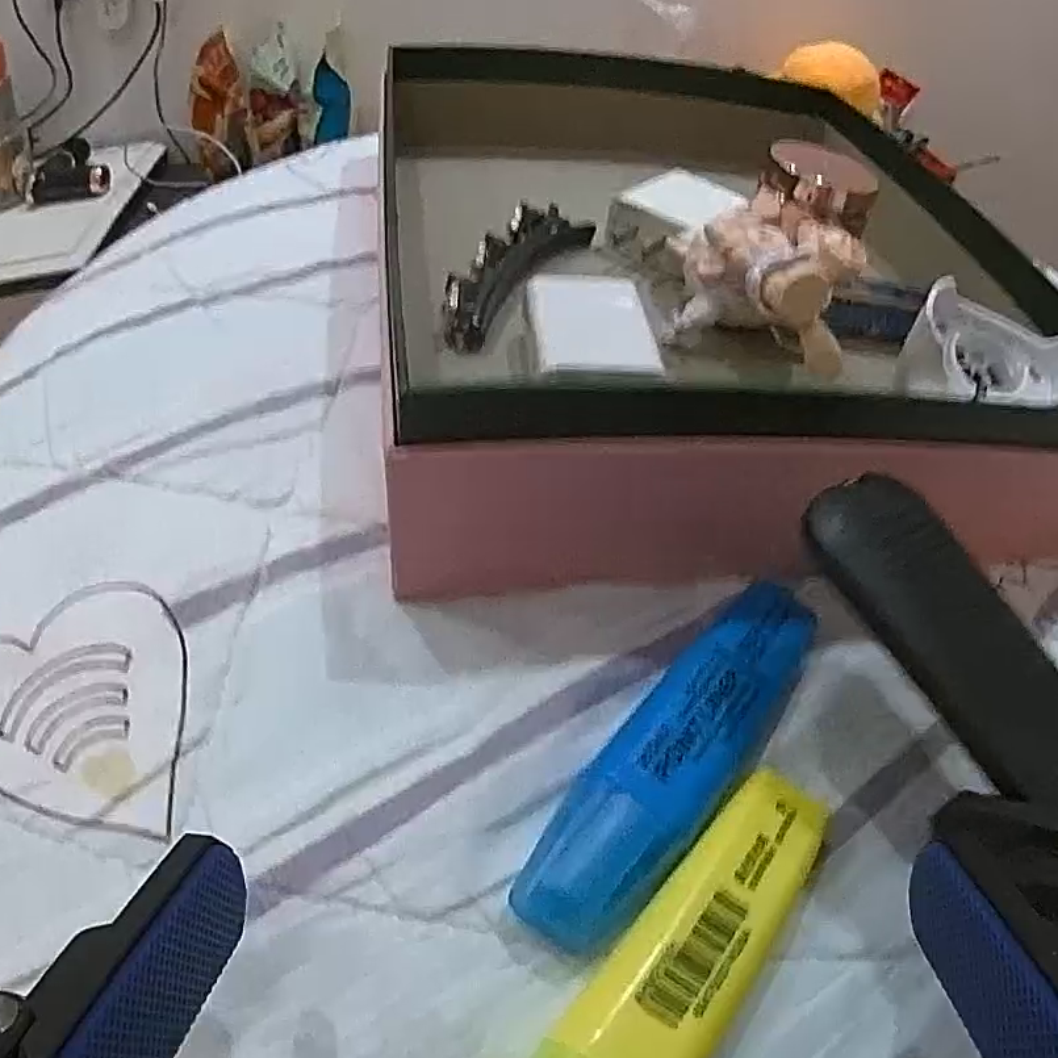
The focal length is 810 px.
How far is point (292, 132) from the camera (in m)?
0.918
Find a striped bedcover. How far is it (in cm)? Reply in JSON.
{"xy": [224, 479], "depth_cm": 20.4}
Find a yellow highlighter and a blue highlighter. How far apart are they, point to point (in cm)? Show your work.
Yellow highlighter: at (657, 991), depth ~ 12.9 cm
Blue highlighter: at (665, 769), depth ~ 15.9 cm
Gap across the image ~ 3.5 cm
Depth gap = 15.9 - 12.9 = 3.0 cm
Straight-line distance = sqrt(gap across the image**2 + depth gap**2) = sqrt(3.5**2 + 3.0**2) = 4.6 cm
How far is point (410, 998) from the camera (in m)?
0.134
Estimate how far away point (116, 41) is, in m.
0.817
